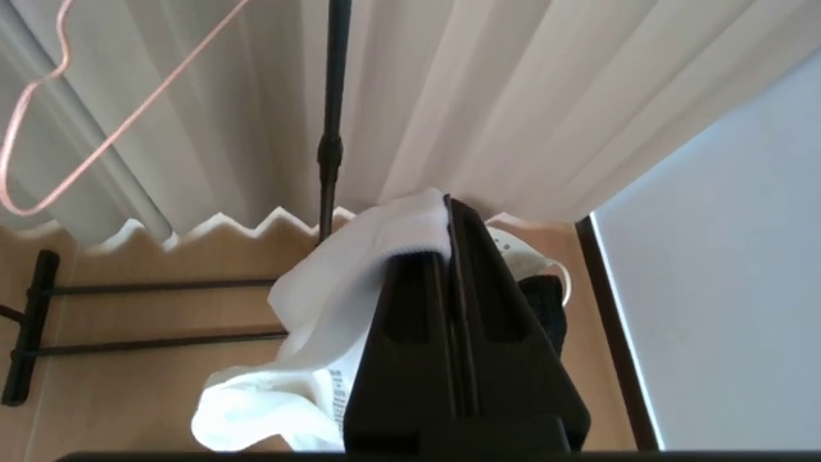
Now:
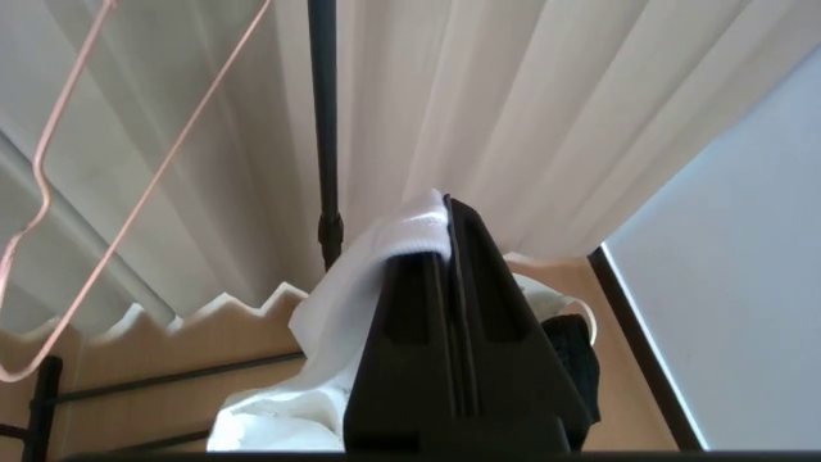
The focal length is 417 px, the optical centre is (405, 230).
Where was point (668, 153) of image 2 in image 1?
[669, 130]
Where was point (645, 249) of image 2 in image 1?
[631, 224]
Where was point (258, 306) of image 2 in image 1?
[252, 227]
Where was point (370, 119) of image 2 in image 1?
[381, 53]
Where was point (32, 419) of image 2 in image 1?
[29, 305]
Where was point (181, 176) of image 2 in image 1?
[189, 86]
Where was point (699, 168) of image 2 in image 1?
[697, 151]
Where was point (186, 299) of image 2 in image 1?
[184, 217]
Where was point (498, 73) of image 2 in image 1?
[513, 22]
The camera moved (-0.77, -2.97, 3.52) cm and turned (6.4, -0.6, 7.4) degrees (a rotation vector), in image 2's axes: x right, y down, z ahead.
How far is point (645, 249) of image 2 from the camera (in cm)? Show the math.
Match in image 1: (631, 224)
Lens distortion: small
Without the rotation = (631, 224) rotated by (-6.4, 0.6, -7.4) degrees = (637, 241)
Parallax in x = 637 - 645 = -8 px, too small to triangulate
Estimated depth ~ 144.0 cm
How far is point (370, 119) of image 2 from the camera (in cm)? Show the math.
Match in image 1: (381, 53)
Lens distortion: small
Without the rotation = (381, 53) rotated by (-6.4, 0.6, -7.4) degrees = (367, 110)
Parallax in y = 110 - 119 = -9 px, too small to triangulate
Estimated depth ~ 77.1 cm
